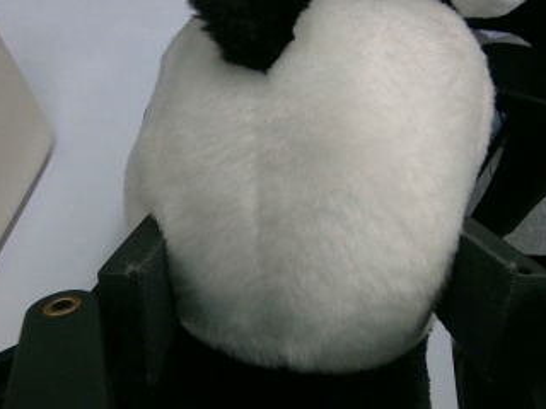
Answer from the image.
**Question:** Estimate how far from the lens the surface at (21, 374) is. A rough figure will do.
**Answer:** 50 mm

**Question:** I want to know how far the surface at (207, 150) is from the surface at (21, 374). A rough figure will do.
**Answer:** 48 mm

**Question:** Could you estimate how far the surface at (270, 275) is from the camera? A rough figure will do.
**Answer:** 74 mm

**Question:** Farther one, the surface at (166, 36) or the surface at (389, 75)?
**Answer:** the surface at (166, 36)

**Question:** Give me the depth of the surface at (207, 150). A rough figure will do.
**Answer:** 76 mm

**Question:** How far are the surface at (389, 75) and the surface at (429, 305) from each other? A rough figure will do.
**Answer:** 49 mm

**Question:** How far is the surface at (270, 275) away from the surface at (391, 186)? A rough figure will do.
**Answer:** 29 mm

**Question:** What's the depth to the surface at (429, 305)? A rough figure will do.
**Answer:** 79 mm

